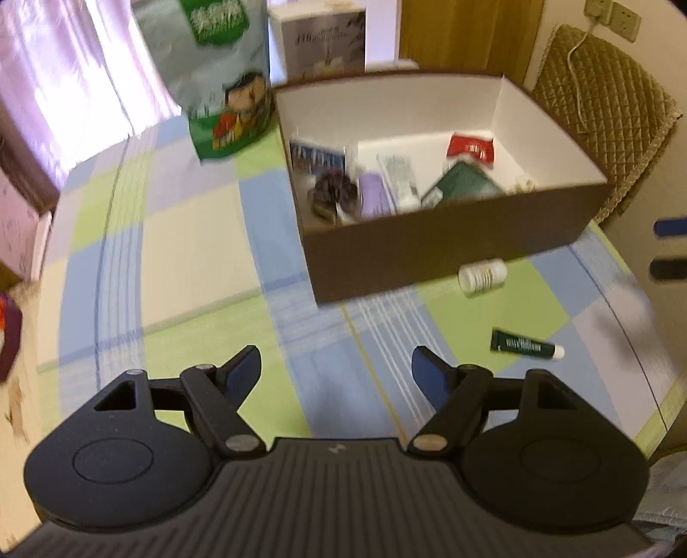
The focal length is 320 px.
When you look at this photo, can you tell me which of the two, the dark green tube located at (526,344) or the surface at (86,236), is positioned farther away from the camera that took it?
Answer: surface at (86,236)
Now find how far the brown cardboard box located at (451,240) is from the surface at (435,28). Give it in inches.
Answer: 24.8
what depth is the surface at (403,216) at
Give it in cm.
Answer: 21.4
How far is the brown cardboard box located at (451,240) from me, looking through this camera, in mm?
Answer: 255
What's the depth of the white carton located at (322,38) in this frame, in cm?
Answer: 36.2
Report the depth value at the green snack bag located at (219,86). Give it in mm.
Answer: 348
